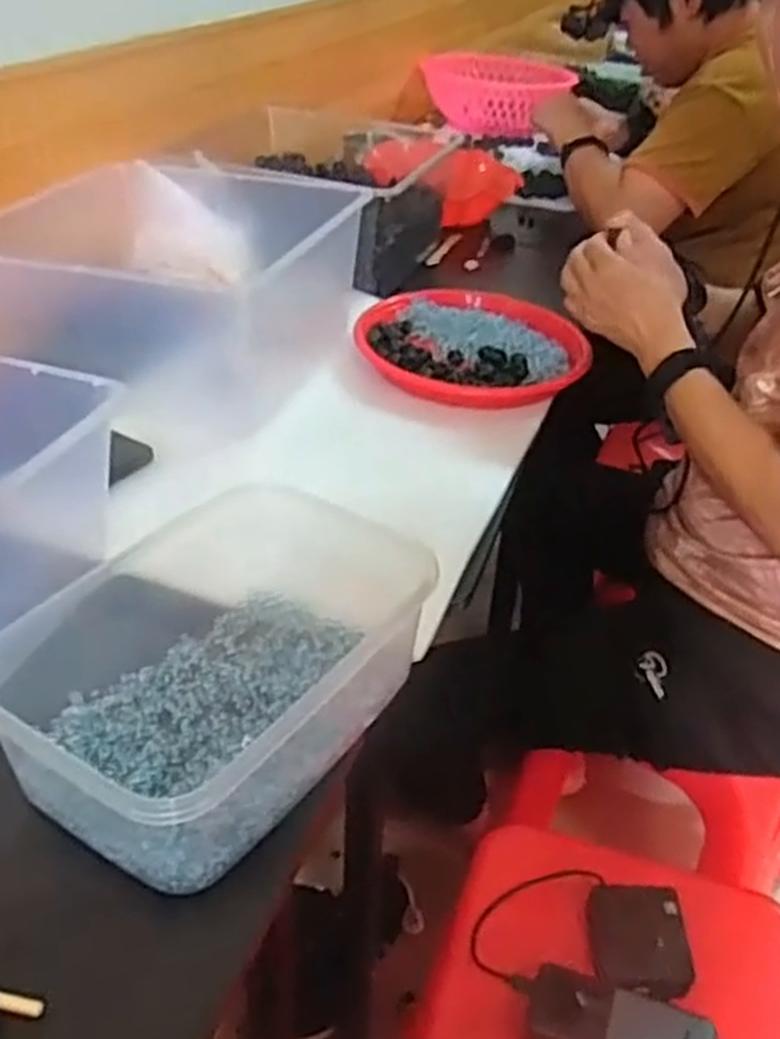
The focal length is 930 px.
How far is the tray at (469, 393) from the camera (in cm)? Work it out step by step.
Edges: (352, 338), (591, 362)
Physical size ≈ 25.1 cm
Size in pixels = √((591 − 352)² + (362 − 338)²) = 240 px
Depth = focal length × physical size ÷ size in pixels = 930 × 25.1 ÷ 240 = 97.3 cm
